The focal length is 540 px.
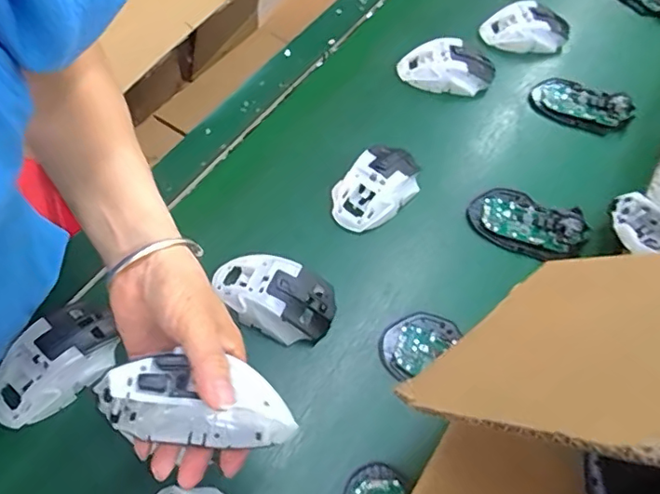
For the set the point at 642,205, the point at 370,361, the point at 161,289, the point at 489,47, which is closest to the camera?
the point at 161,289

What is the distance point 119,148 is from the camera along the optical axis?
349 mm

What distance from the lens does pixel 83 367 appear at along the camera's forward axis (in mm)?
440

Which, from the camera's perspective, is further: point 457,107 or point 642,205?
point 457,107

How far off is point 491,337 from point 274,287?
185 millimetres

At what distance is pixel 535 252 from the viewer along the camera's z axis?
1.831ft

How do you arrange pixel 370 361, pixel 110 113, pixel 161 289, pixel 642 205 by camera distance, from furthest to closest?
pixel 642 205, pixel 370 361, pixel 110 113, pixel 161 289

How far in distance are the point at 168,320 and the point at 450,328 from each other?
0.286m

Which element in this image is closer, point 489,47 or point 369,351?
point 369,351

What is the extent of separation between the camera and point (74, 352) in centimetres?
43.7

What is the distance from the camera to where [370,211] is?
55.5 centimetres

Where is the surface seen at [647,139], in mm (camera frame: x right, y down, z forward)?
(372, -128, 664)

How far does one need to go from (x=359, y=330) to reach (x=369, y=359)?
2.9cm

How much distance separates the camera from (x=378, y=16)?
0.740 m

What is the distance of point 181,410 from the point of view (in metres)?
0.335

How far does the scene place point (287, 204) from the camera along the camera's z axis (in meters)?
0.689

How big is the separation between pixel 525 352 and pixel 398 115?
333mm

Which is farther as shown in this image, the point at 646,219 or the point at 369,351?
the point at 646,219

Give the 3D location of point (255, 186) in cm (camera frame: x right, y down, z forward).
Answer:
(-9.8, -7.9, 69.8)

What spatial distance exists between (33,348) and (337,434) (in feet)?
0.861

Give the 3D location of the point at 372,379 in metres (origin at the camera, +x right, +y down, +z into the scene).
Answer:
(0.036, 0.116, 0.485)

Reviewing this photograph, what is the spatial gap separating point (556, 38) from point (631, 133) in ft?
0.524

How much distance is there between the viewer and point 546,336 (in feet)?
1.374
